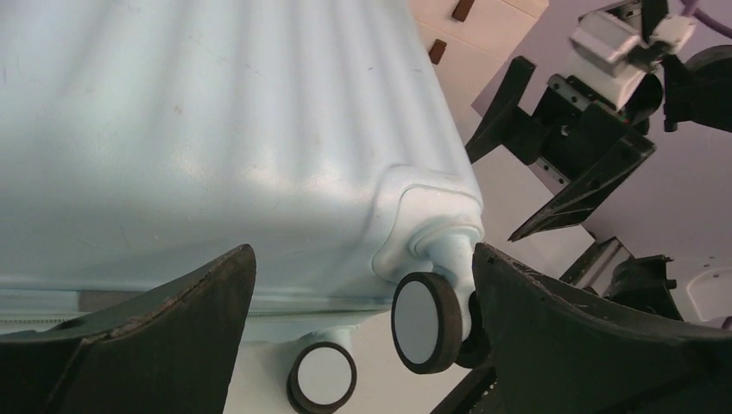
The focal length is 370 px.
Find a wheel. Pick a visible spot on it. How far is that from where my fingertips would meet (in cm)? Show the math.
Where the fingertips would meet: pixel (363, 253), depth ≈ 14.9 cm
Wheel: pixel (425, 308), depth ≈ 19.8 cm
Ahead = object depth - fingertip depth = 19.8 - 14.9 = 4.9 cm
Right of the fingertips ≈ 3.3 cm
Down from the fingertips ≈ 3.5 cm
Total distance = sqrt(ahead^2 + right^2 + down^2) = sqrt(4.9^2 + 3.3^2 + 3.5^2) = 6.9 cm
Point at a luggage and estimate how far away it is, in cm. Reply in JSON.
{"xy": [222, 124], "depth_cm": 15.7}
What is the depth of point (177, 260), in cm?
17.5
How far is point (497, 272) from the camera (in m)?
0.122
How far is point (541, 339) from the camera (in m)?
0.091
